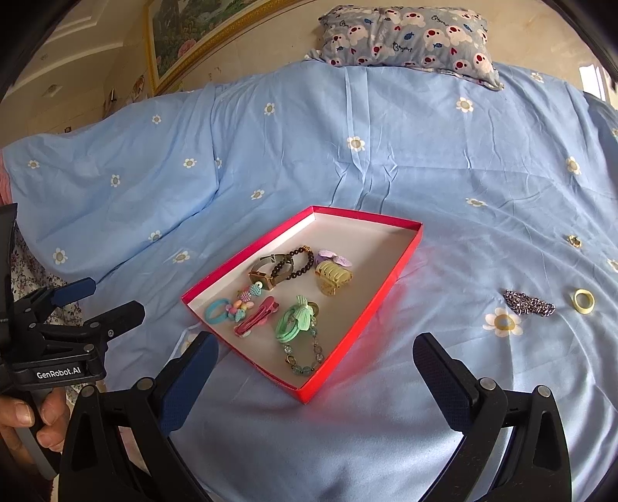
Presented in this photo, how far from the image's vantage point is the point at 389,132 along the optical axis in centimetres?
51.7

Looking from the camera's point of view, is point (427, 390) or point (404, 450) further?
point (427, 390)

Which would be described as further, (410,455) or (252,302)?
(252,302)

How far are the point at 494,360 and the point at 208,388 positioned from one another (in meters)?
0.256

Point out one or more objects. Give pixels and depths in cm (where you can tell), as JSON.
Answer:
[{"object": "watch", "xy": [267, 276], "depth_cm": 29.0}, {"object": "patterned pillow", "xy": [409, 34]}, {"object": "pale yellow ring", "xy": [583, 300]}, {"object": "red tray", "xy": [370, 304], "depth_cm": 21.3}]

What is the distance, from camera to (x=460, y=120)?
0.426 meters

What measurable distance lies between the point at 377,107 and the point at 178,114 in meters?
0.798

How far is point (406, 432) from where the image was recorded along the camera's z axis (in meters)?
0.119

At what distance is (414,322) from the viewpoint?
8.18 inches

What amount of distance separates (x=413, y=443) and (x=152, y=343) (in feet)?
1.133

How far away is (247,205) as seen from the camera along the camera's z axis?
0.648m

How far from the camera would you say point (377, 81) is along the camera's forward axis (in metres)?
0.490

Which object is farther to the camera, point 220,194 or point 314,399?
point 220,194

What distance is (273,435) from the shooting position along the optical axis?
13.8 cm

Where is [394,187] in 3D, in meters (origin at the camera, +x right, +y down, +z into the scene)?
(0.185, -0.178, 0.506)

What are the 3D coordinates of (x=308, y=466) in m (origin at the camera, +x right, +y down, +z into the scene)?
(-0.003, 0.130, 0.113)

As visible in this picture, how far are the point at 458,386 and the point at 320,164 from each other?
2.042 feet

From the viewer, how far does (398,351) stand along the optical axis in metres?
0.183
